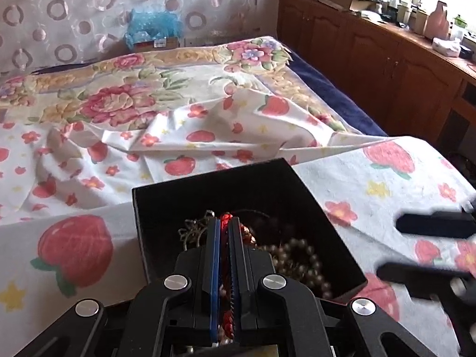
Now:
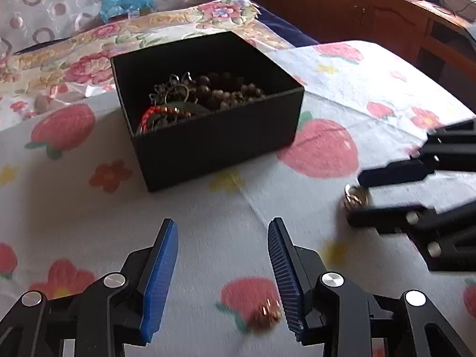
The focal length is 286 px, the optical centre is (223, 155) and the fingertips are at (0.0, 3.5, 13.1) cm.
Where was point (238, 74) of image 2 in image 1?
[287, 222]
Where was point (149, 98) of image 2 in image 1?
[178, 234]
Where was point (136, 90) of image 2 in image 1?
[163, 216]
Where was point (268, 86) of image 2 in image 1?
[324, 250]
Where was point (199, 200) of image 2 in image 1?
out of view
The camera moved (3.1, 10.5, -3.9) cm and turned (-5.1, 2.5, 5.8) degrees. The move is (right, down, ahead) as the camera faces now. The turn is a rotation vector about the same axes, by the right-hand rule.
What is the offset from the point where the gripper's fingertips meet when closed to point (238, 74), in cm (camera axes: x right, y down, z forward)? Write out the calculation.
In image 1: (287, 222)
Lens distortion: small
With the camera's turn undone = (287, 222) rotated by (5.1, -2.5, -5.8) degrees = (278, 189)
Shift in y = 189 - 74 = 115 px
Pixels from centre = 189 - 155 = 34 px
Depth = (focal length × move down - pixels from centre × move ahead) / shift = (286 × 10.5 - 34 × (-3.9)) / 115 = (3003 - (-132.6)) / 115 = 3135.6 / 115 = 27.3 cm
Right of the camera ≈ 1.4 cm
Down from the camera ≈ -7.9 cm
Offset = (right, down, depth) - fingertips = (1.4, -7.9, 27.3) - (0.0, 3.5, 13.1) = (1.4, -11.4, 14.2) cm
Between the fingers? no
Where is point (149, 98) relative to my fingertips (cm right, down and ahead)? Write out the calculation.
In image 1: (178, 234)
Lens distortion: small
With the camera's turn undone = (178, 234) rotated by (5.1, -2.5, -5.8) degrees = (173, 212)
Shift in y = 212 - 98 = 114 px
Pixels from centre = 212 - 155 = 57 px
Depth = (focal length × move down - pixels from centre × move ahead) / shift = (286 × 10.5 - 57 × (-3.9)) / 114 = (3003 - (-222.3)) / 114 = 3225.3 / 114 = 28.3 cm
Right of the camera ≈ -7.7 cm
Down from the camera ≈ -5.8 cm
Offset = (right, down, depth) - fingertips = (-7.7, -5.8, 28.3) - (0.0, 3.5, 13.1) = (-7.7, -9.3, 15.2) cm
Between the fingers? no
